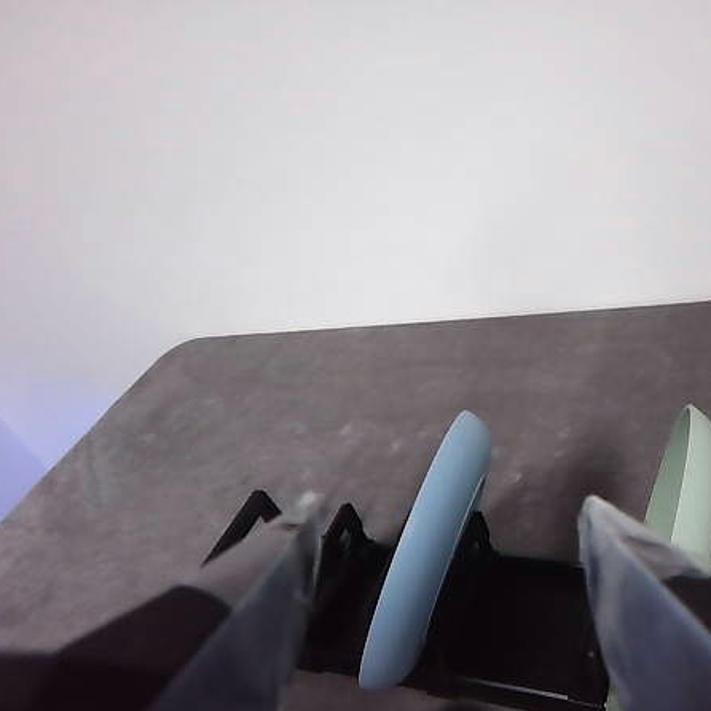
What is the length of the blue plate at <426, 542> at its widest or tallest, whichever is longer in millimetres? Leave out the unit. 179
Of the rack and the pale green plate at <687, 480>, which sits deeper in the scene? rack
